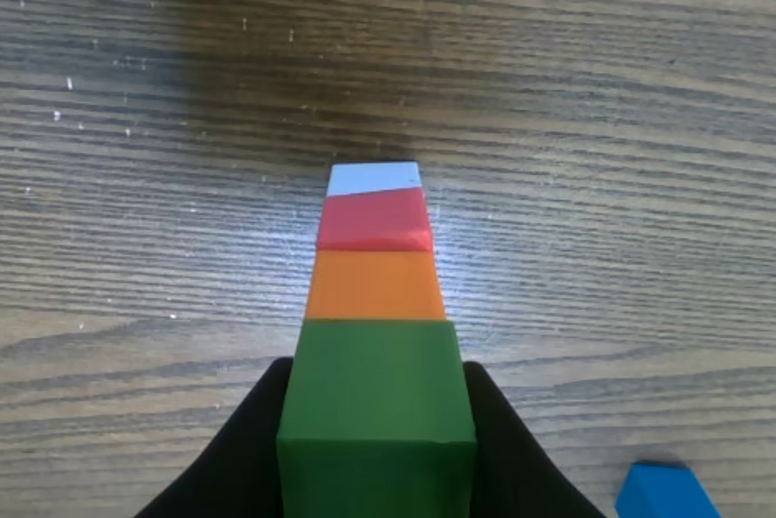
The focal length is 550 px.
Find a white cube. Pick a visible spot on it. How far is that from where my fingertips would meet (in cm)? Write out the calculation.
Where the fingertips would meet: at (375, 391), depth ≈ 9.9 cm
White cube: at (373, 179), depth ≈ 15.1 cm
Forward = object depth − fingertip depth = 15.1 − 9.9 = 5.2 cm
Right of the fingertips ≈ 0.0 cm
Down from the fingertips ≈ -4.3 cm
Straight-line distance = √(forward² + right² + down²) = √(5.2² + 0.0² + (-4.3)²) = 6.7 cm
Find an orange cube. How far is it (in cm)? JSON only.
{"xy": [373, 285], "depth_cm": 10.5}
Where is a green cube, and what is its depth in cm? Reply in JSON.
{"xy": [378, 402], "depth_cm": 7.9}
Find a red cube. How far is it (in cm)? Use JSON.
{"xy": [378, 222], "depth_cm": 12.6}
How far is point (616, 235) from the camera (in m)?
0.177
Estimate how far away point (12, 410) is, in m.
0.203
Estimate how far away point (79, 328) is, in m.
0.189
